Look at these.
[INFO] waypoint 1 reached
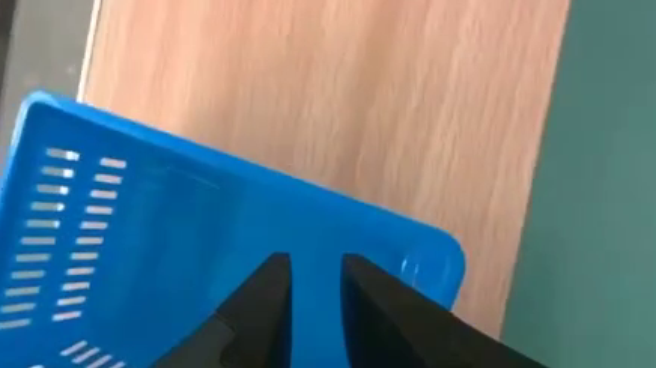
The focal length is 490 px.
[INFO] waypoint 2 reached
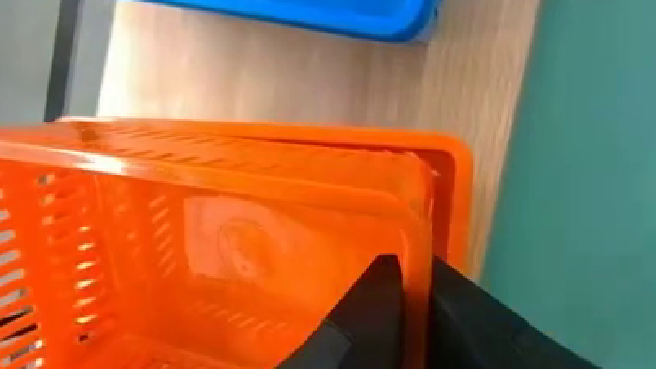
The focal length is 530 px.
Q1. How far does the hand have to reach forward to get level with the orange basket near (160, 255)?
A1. To be level with the orange basket near (160, 255), the gripper must still advance 6.1 cm.

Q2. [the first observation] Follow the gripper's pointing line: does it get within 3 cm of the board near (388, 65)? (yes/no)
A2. No

